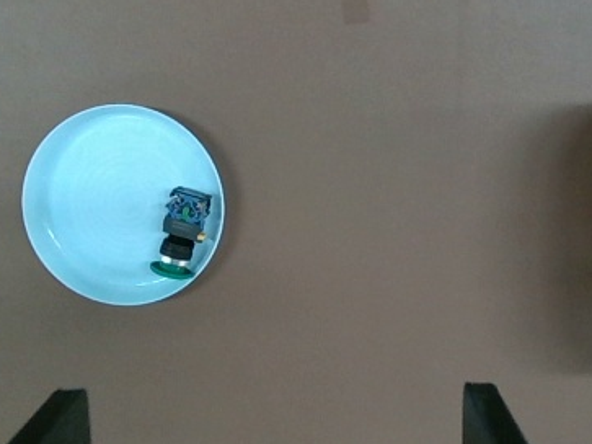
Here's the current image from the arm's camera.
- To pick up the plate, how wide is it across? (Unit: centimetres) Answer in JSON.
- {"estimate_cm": 18.4}
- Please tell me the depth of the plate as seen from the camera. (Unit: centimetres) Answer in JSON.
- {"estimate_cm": 58.3}
